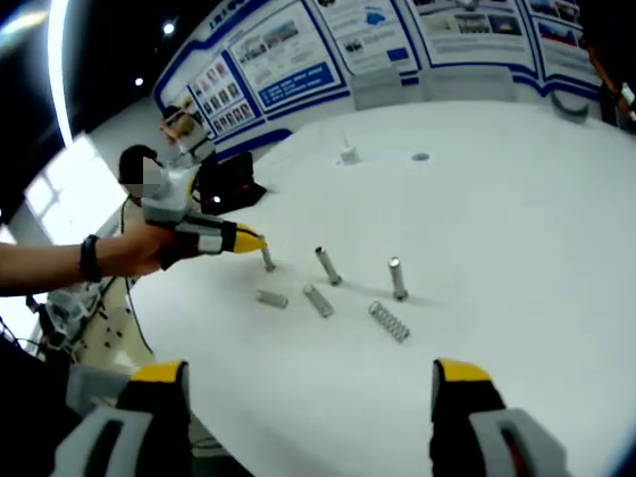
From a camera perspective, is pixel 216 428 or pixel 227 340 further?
pixel 227 340

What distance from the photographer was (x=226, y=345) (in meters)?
0.28

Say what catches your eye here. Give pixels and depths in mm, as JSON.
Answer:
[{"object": "pins", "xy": [327, 264], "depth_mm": 276}]

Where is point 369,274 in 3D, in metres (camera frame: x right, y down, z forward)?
(0.064, 0.044, 0.288)

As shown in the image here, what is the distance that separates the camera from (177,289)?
17.52 inches

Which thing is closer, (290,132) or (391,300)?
(391,300)

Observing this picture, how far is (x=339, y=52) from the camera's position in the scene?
5.553 ft

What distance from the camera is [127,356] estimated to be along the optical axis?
1471mm

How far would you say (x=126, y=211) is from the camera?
775mm

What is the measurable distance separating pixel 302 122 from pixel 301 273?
2.58 meters

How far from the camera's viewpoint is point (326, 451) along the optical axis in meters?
0.15

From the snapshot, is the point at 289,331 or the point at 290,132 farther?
the point at 290,132

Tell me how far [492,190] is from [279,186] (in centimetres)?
49.5

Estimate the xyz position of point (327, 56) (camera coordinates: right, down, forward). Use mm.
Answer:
(102, -1724, 1765)

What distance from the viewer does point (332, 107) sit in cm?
219.7

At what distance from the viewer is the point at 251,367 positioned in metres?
0.24

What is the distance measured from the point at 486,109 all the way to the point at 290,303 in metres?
0.88

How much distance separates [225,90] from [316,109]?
4.443ft
